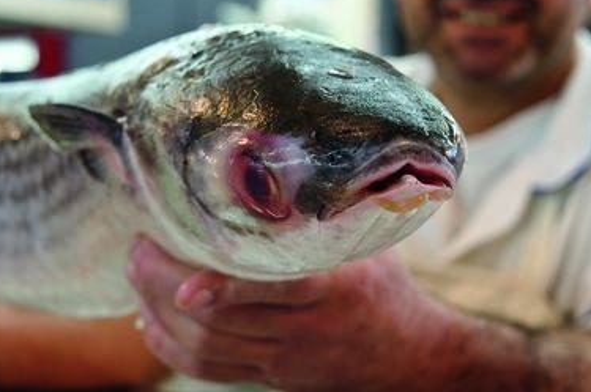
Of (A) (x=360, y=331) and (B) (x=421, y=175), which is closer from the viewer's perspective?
(B) (x=421, y=175)

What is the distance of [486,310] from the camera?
4.55 feet

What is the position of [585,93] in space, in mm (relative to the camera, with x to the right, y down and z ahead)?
(430, -152, 1543)

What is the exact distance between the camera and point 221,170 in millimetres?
582

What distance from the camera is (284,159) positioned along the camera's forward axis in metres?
0.54

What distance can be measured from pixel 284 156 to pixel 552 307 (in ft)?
3.20

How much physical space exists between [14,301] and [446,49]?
2.70 ft

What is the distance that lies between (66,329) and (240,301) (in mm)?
702

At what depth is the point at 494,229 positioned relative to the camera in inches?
58.5

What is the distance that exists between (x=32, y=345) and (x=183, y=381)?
0.26 m

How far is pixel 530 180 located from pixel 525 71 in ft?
0.54

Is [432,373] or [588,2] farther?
[588,2]

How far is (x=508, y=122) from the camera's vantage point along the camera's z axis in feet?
5.23

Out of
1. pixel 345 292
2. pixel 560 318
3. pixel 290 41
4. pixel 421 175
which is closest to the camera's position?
pixel 421 175

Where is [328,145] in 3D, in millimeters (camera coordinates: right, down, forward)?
(17, -26, 528)

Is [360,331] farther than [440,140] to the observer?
Yes

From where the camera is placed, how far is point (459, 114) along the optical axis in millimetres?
1648

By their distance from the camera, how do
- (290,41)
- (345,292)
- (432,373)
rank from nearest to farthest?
1. (290,41)
2. (345,292)
3. (432,373)

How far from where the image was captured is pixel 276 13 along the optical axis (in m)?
3.54

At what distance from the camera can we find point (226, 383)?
0.90 m

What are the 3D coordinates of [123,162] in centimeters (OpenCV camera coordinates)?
(-12, -2, 73)

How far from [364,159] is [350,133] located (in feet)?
0.05

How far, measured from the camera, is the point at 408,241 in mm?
1551
